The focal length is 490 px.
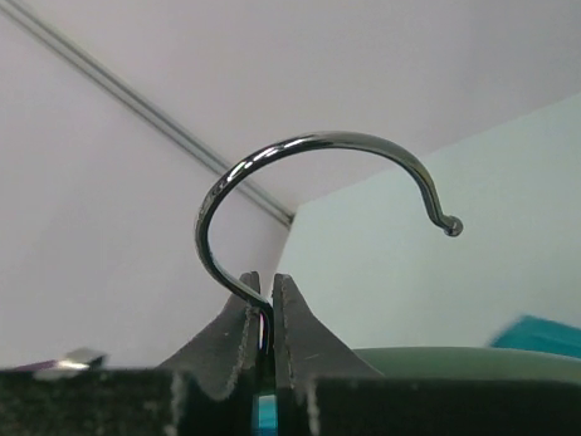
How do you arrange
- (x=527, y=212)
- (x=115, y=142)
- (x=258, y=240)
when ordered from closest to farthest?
(x=527, y=212) → (x=115, y=142) → (x=258, y=240)

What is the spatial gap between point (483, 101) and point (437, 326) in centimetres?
36.7

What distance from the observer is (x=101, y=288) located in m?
0.894

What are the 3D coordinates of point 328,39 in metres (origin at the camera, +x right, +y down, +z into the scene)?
(0.060, -0.280, 0.783)

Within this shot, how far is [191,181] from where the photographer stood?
108.3 centimetres

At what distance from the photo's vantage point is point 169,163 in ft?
3.462

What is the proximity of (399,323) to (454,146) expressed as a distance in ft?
1.104

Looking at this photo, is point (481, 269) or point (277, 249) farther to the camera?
point (277, 249)

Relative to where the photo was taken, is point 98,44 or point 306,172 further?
point 306,172

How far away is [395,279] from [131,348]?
1.642ft

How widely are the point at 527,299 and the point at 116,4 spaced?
0.796 metres

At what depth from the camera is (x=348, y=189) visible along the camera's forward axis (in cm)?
104.7

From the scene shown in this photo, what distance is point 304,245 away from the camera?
1.052m

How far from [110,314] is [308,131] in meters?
0.511

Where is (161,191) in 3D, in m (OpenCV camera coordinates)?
(-0.271, -0.055, 1.026)

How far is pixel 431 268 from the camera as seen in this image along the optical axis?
733 mm

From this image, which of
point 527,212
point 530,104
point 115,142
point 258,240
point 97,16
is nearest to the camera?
point 527,212

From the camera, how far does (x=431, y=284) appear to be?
71.4 centimetres

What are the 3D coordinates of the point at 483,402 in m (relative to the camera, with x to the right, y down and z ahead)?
(0.013, 0.013, 0.034)

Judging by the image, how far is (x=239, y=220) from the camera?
1.140 meters

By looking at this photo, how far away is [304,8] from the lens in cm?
75.0

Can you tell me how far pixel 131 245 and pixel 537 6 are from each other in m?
0.774
